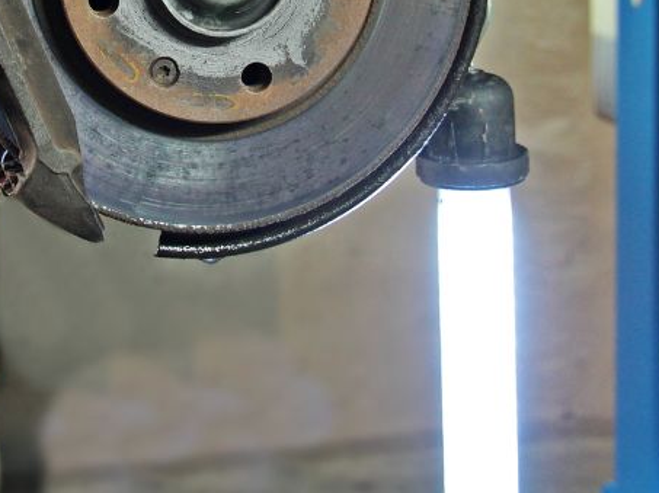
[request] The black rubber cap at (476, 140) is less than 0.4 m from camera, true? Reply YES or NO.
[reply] NO
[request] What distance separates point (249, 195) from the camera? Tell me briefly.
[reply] Relative to the camera, point (249, 195) sits at a depth of 0.833 m.
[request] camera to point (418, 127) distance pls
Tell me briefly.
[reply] In camera coordinates, point (418, 127) has a depth of 0.850 m.
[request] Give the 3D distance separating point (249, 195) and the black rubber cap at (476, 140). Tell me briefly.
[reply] The estimated distance from the black rubber cap at (476, 140) to point (249, 195) is 0.130 m.
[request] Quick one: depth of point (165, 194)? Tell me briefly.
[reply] From where the picture was taken, point (165, 194) is about 0.828 m away.
